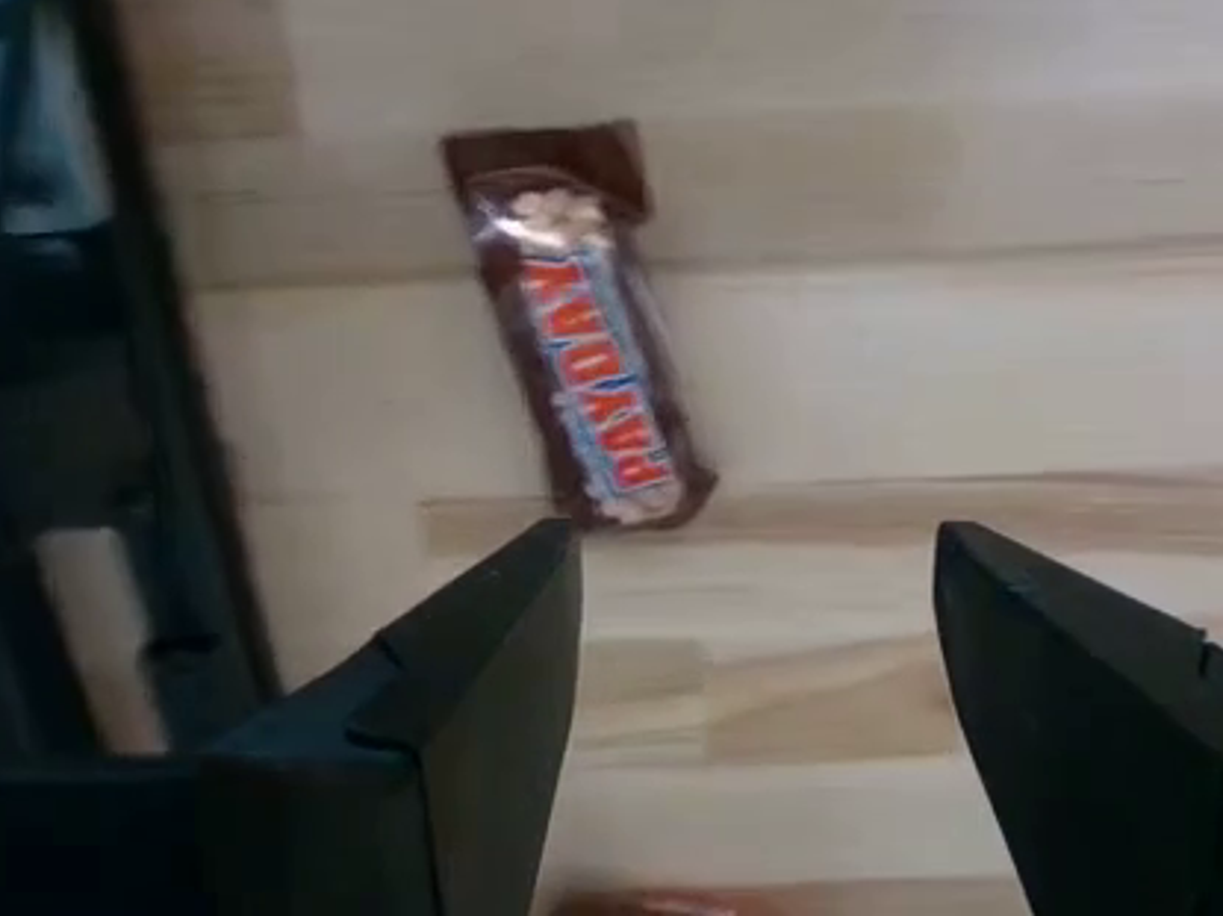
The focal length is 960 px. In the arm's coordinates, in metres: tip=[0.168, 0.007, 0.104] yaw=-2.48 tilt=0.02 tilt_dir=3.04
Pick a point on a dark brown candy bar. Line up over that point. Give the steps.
Dark brown candy bar: at (582, 325)
Going straight down, the gripper lands at: (713, 297)
Gap right in the image ≈ -0.029 m
Gap up in the image ≈ 0.001 m
Image right, in the arm's axes = (cos(yaw), sin(yaw)) = (cos(-2.48), sin(-2.48)) = (-0.789, -0.614)
Image up, in the arm's axes = (-sin(yaw), cos(yaw)) = (0.614, -0.789)
Move = gap right × image right + gap up × image up = -0.029 × (-0.789, -0.614) + 0.001 × (0.614, -0.789) = (0.023, 0.017) m
Target = tip + move = (0.168, 0.007) + (0.023, 0.017) = (0.191, 0.024) m
Length of the move = √(0.023² + 0.017²) = 0.029 m
Lined up before moving (within 0.02 m)? 0.029 ≥ 0.02, so no
